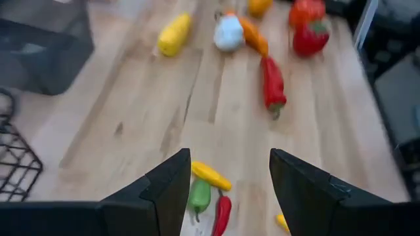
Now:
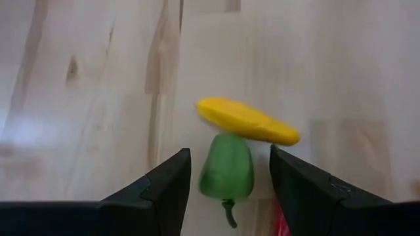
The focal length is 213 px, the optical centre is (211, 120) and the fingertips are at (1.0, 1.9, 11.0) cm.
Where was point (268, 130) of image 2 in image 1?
[218, 181]
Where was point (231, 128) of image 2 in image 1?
[203, 177]
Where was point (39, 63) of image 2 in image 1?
[98, 121]
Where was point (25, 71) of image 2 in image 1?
[88, 125]
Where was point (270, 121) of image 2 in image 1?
[220, 177]
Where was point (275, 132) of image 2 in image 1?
[221, 183]
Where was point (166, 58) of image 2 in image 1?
[174, 136]
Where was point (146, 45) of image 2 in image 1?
[164, 127]
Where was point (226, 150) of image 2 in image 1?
[200, 186]
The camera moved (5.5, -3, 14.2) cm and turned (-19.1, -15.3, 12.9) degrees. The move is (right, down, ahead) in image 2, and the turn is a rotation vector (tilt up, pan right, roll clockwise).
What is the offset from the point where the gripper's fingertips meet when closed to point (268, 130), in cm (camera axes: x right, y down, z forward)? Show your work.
In image 1: (218, 181)
Lens distortion: small
Corrected for the turn = (218, 181) rotated by (19.1, 15.3, -12.9) degrees = (281, 100)
Shift in y = 100 - 130 = -30 px
Pixels from centre = 100 - 120 = -20 px
Depth = (focal length * move down - pixels from centre * move ahead) / shift = (213 * (-3) - (-20) * 14.2) / (-30) = (-639 - (-284)) / (-30) = -355 / (-30) = 11.8 cm
Right of the camera = (x - centre x) * depth / focal length = (268 - 211) * 11.8 / 213 = 3.2 cm
Down from the camera = (y - centre y) * depth / focal length = (130 - 120) * 11.8 / 213 = 0.6 cm
Offset = (right, down, depth) - fingertips = (3.2, 0.6, 11.8) - (1.0, 1.9, 11.0) = (2.2, -1.3, 0.8) cm
Is that point where the fingertips would close? maybe
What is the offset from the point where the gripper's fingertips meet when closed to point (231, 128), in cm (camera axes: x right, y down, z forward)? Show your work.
In image 1: (203, 177)
Lens distortion: small
Corrected for the turn = (203, 177) rotated by (19.1, 15.3, -12.9) degrees = (265, 99)
Shift in x = 265 - 231 = 34 px
Pixels from centre = 265 - 211 = 54 px
Depth = (focal length * move right - pixels from centre * move ahead) / shift = (213 * 5.5 - 54 * 14.2) / 34 = (1171.5 - 766.8) / 34 = 404.7 / 34 = 11.9 cm
Right of the camera = (x - centre x) * depth / focal length = (231 - 211) * 11.9 / 213 = 1.1 cm
Down from the camera = (y - centre y) * depth / focal length = (128 - 120) * 11.9 / 213 = 0.4 cm
Offset = (right, down, depth) - fingertips = (1.1, 0.4, 11.9) - (1.0, 1.9, 11.0) = (0.1, -1.5, 0.9) cm
Is that point where the fingertips would close? maybe
